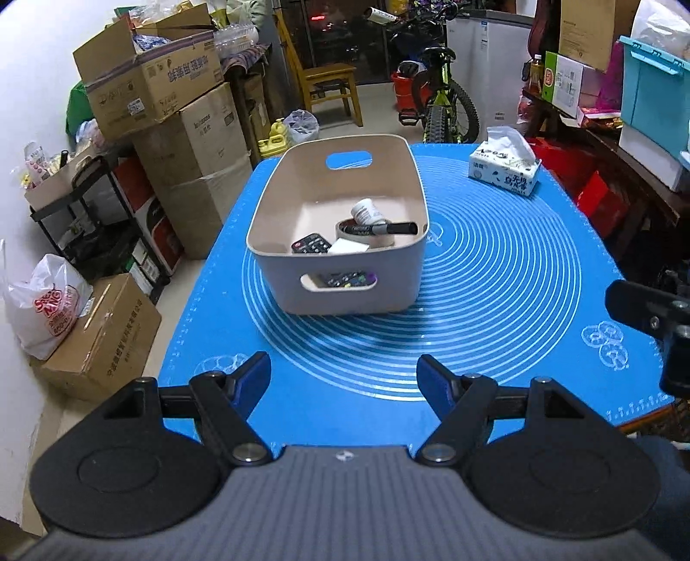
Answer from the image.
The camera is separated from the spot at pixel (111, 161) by 85.3 cm.
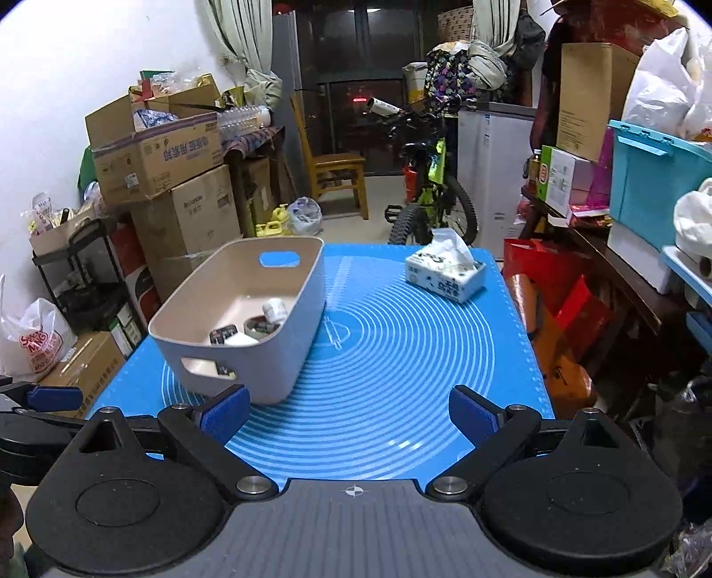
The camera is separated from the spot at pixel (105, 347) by 93.7 cm.
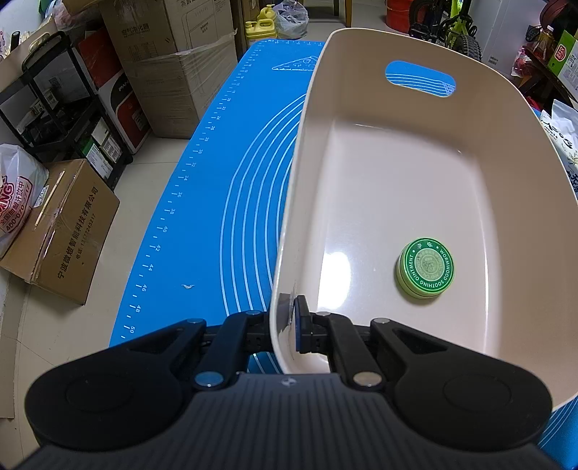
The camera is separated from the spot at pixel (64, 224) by 55.3 cm.
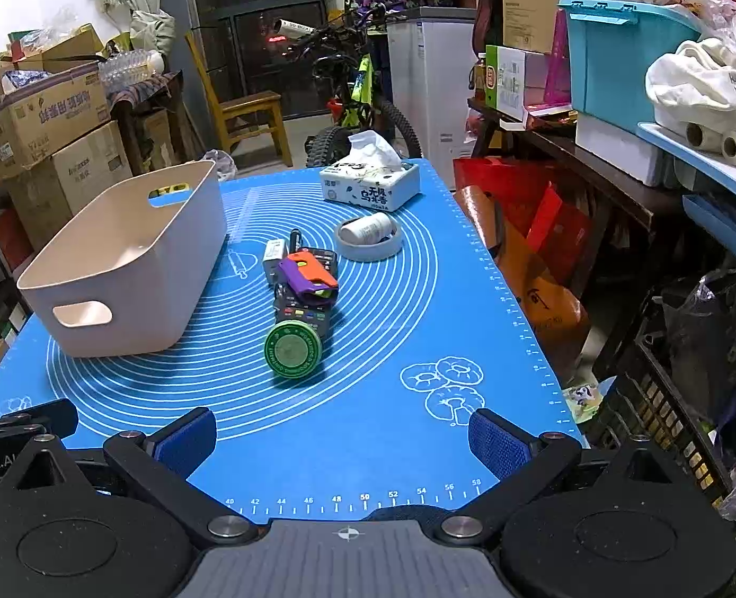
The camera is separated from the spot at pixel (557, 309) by 77.9 cm.
